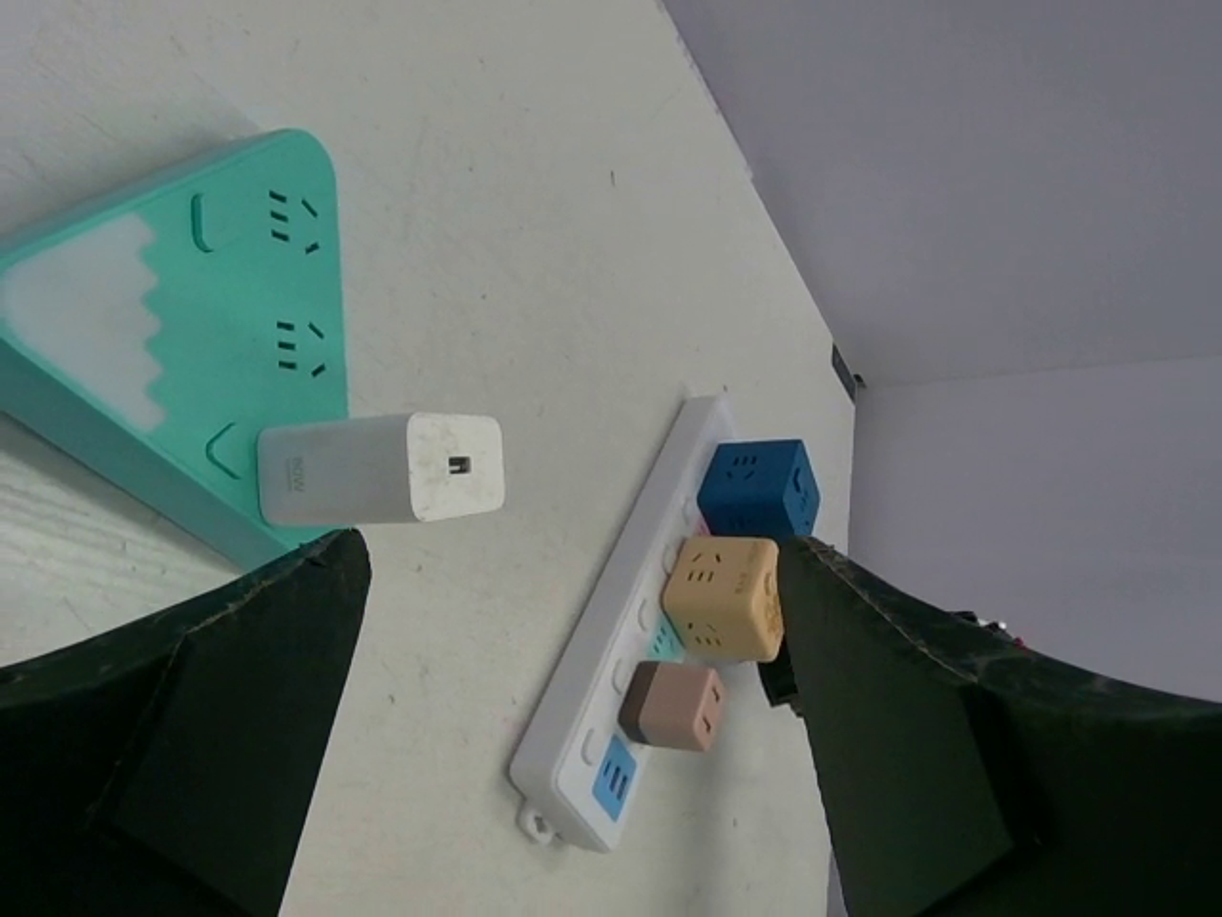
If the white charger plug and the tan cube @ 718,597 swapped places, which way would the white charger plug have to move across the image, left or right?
right
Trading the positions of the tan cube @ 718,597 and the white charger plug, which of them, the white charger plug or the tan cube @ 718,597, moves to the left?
the tan cube
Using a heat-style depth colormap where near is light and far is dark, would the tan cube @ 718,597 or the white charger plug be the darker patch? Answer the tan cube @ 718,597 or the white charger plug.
the tan cube
